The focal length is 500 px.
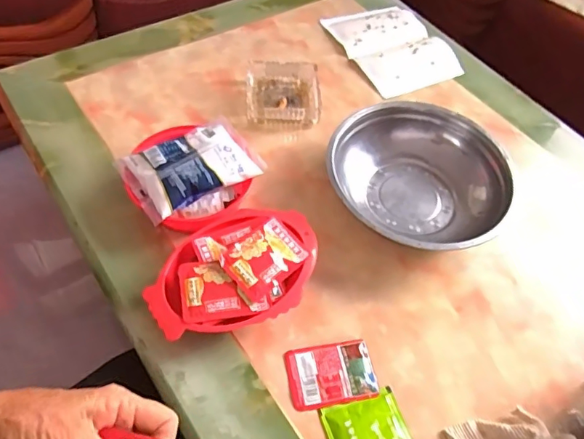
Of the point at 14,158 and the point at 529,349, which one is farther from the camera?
the point at 14,158

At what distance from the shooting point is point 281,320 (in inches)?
23.96

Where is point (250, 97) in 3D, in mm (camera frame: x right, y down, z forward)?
(-66, -197, 813)

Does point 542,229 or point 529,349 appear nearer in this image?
point 529,349

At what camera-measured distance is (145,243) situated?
67.3 cm

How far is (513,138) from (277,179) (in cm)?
41.1

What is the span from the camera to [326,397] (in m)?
0.57

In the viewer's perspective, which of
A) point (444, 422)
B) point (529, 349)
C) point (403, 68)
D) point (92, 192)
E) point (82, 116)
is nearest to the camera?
point (444, 422)

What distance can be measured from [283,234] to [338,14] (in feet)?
2.07

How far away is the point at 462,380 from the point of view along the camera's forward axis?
59.5cm

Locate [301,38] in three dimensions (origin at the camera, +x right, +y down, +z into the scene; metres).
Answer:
(0.019, -0.347, 0.963)

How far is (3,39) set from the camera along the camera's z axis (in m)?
1.17

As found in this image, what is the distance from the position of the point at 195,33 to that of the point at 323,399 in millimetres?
713

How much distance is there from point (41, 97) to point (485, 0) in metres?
1.20

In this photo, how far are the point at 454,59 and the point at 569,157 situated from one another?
0.901ft

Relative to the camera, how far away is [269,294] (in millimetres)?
589

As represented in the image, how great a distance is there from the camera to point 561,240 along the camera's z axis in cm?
73.8

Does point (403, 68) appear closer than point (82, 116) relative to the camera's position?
No

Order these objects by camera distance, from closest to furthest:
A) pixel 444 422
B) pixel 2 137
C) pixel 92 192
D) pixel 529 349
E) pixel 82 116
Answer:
pixel 444 422, pixel 529 349, pixel 92 192, pixel 82 116, pixel 2 137

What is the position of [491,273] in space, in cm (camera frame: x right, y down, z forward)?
(27.1, 7.4, 68.4)

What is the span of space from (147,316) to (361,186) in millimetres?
351

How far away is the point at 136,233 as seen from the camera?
0.68m

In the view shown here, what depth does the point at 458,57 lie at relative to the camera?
0.95 meters
